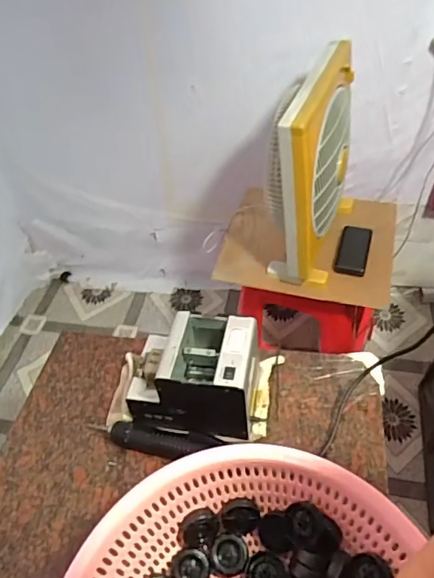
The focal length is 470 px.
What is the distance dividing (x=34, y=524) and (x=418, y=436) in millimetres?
1119

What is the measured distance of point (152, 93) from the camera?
1.198 m

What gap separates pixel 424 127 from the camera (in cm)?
133.0

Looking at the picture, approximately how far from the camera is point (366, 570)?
50.0 centimetres

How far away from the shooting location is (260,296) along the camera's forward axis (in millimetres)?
1209

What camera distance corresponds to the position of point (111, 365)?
839 mm

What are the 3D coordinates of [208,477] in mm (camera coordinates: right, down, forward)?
(-10, 221, 555)

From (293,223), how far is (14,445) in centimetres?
68.7

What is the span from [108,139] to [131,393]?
945 mm

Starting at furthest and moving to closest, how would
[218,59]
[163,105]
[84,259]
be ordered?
[84,259] → [163,105] → [218,59]

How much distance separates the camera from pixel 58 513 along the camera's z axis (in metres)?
0.669

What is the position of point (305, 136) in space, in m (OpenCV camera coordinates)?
(0.166, -0.286, 0.882)

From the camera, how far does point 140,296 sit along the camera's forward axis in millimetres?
1846

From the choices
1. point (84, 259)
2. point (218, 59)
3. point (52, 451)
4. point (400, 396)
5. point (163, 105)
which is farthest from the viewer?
point (84, 259)

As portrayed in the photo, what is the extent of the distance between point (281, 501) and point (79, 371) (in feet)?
1.400

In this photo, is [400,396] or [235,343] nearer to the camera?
[235,343]

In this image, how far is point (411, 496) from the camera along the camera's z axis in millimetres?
1283

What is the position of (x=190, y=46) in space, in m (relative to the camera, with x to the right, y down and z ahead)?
(-0.058, -0.528, 1.022)

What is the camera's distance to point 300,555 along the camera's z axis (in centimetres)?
54.5

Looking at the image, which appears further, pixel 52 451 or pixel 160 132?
pixel 160 132

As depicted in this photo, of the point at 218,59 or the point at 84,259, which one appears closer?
the point at 218,59

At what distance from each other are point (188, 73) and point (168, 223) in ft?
1.993

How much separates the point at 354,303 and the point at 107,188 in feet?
2.963
